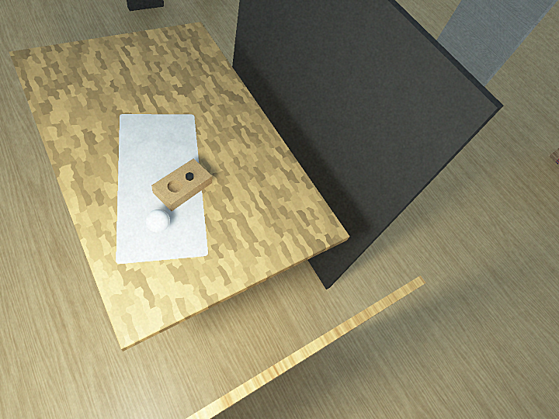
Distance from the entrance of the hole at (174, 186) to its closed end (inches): 0.6in
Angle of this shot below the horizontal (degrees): 57 deg
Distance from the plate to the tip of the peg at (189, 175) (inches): 0.3in
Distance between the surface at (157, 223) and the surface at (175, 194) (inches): 4.0in
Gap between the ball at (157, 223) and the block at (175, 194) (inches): 0.9in
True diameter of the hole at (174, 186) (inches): 1.5in
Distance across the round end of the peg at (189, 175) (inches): 0.8in
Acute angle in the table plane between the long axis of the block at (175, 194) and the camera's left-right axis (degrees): 47 deg
